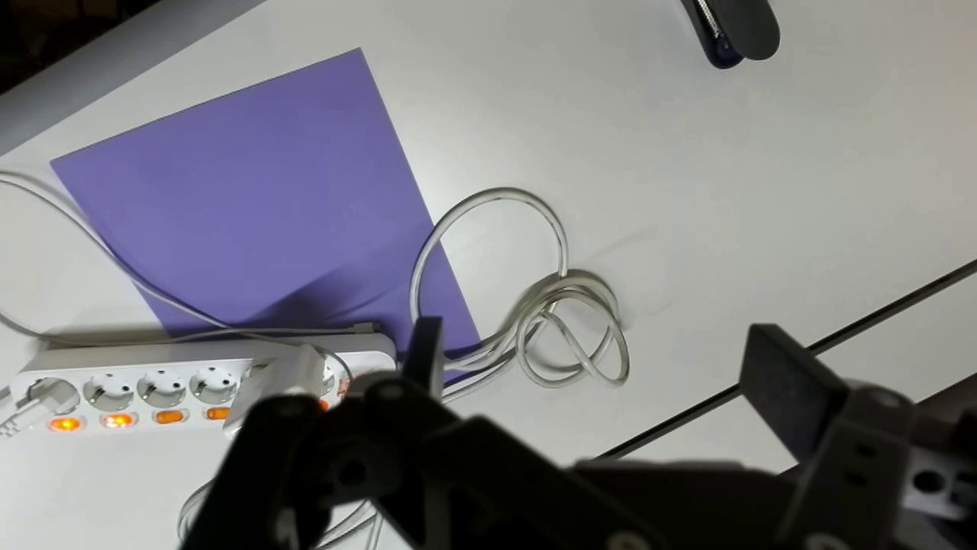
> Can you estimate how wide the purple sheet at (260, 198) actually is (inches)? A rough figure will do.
10 in
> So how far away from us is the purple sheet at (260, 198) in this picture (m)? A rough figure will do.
0.48 m
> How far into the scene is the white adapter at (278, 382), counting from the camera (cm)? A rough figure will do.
45 cm
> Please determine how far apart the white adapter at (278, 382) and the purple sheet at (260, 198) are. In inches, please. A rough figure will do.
6 in
